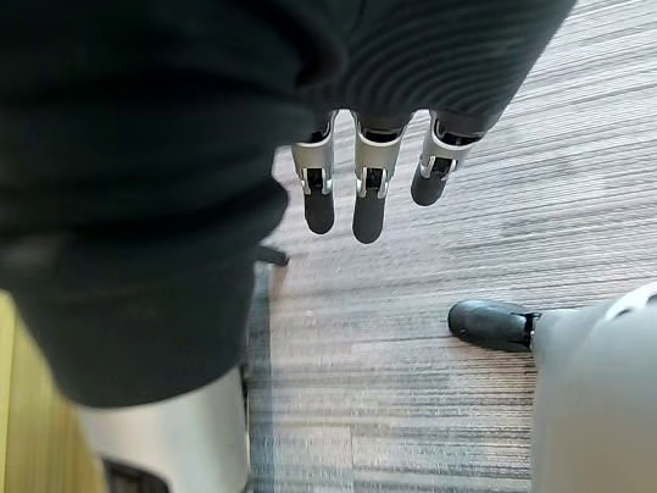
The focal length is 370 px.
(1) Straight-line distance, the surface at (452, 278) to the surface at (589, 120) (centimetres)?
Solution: 28.6 cm
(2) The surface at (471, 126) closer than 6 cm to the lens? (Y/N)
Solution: N
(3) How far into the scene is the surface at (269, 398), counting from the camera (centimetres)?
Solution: 62.8 cm
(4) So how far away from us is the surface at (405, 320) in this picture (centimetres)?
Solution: 55.1 cm
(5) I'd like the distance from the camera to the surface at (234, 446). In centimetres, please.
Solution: 6.5 cm
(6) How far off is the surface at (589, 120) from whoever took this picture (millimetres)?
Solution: 488 mm
